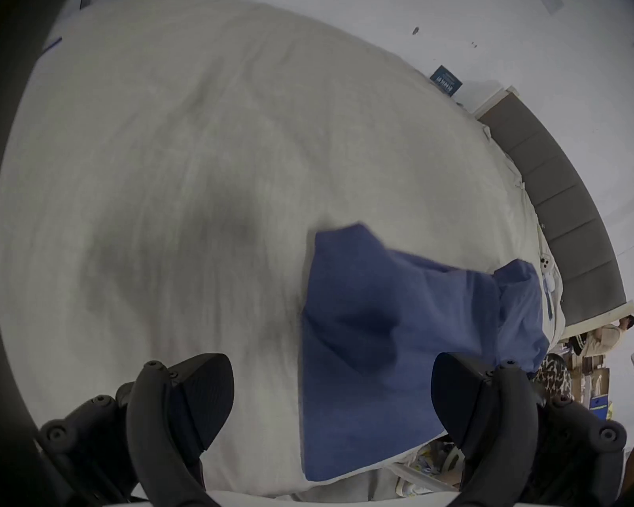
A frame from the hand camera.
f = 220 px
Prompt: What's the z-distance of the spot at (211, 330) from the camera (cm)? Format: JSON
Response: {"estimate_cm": 11.5}

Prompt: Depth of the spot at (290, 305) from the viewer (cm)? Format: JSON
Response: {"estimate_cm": 14.3}

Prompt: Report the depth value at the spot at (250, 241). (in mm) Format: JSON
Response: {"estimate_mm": 145}

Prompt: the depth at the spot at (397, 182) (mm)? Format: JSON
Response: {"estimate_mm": 245}

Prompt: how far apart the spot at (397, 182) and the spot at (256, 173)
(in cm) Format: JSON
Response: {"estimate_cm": 16.5}

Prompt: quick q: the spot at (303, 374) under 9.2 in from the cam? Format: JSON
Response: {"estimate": true}

